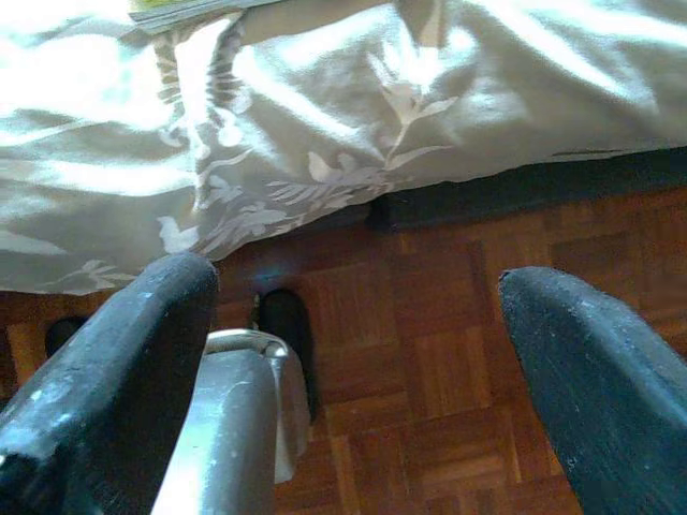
depth order the spot at (408, 20) vs the spot at (558, 299) - farther: the spot at (408, 20)
farther from camera (the spot at (646, 279) vs the spot at (81, 232)): the spot at (646, 279)
more distant: the spot at (408, 133) or the spot at (38, 310): the spot at (38, 310)
the spot at (81, 232) to the spot at (669, 86) dist: 13.4 inches
true distance the spot at (646, 279) to the spot at (408, 133): 26.1 inches
